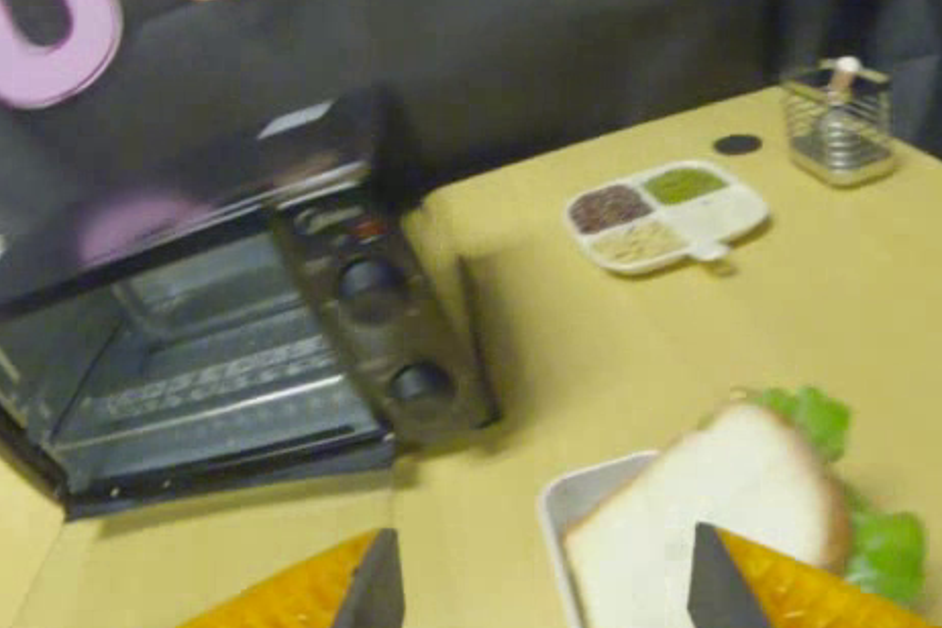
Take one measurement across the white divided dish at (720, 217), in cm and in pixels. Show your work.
Real span ≈ 15.7 cm
Edges: (573, 236), (758, 195)
Span in the image = √((758 - 573)² + (236 - 195)²) = 189 px
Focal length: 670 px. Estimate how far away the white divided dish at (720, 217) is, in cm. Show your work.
Depth = focal length · real span / span in the image = 670 · 15.7 / 189 = 55.7 cm
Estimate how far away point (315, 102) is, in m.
0.694
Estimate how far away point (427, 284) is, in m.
0.316
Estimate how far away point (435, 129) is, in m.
0.736
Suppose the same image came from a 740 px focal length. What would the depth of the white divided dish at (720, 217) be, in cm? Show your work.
Depth = focal length · real span / span in the image = 740 · 15.7 / 189 = 61.5 cm
